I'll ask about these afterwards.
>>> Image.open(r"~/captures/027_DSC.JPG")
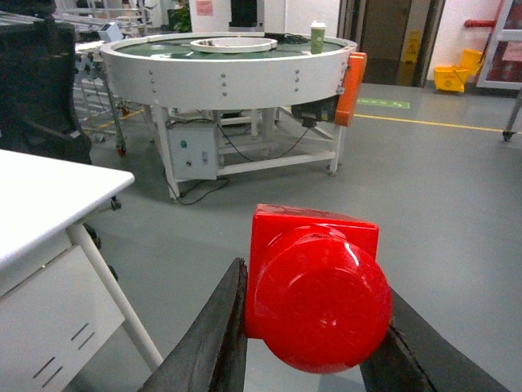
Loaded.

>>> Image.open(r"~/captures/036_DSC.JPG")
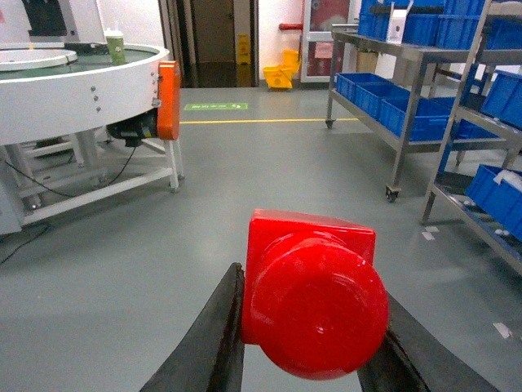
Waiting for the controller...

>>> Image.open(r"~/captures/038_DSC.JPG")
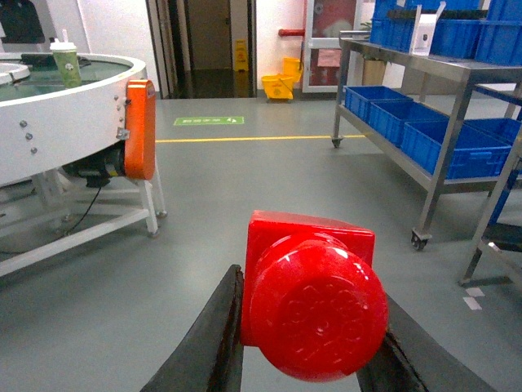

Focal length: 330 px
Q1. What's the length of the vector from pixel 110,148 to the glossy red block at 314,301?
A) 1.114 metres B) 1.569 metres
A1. B

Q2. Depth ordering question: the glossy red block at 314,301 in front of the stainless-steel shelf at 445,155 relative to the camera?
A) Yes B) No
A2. A

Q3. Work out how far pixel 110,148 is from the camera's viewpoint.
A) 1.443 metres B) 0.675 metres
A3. A

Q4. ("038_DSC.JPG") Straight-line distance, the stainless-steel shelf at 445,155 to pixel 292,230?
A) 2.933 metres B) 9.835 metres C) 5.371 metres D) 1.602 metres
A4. D

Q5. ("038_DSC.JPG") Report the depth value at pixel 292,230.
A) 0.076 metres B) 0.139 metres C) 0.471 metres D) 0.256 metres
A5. A

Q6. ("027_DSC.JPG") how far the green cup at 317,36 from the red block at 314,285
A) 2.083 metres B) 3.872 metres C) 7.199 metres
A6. A

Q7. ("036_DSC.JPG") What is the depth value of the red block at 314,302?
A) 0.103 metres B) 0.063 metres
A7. B

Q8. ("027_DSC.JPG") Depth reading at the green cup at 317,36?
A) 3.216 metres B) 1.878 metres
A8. B

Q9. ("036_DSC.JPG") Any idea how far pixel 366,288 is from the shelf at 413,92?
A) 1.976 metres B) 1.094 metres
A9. A

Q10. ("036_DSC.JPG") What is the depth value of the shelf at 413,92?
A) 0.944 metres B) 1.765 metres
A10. B

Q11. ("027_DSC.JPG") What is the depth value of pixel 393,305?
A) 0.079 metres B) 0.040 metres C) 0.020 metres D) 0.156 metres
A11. A

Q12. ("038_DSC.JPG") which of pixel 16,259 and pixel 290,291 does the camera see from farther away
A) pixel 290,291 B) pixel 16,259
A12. B

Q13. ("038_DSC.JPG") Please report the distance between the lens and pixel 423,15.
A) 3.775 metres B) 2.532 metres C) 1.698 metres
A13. C

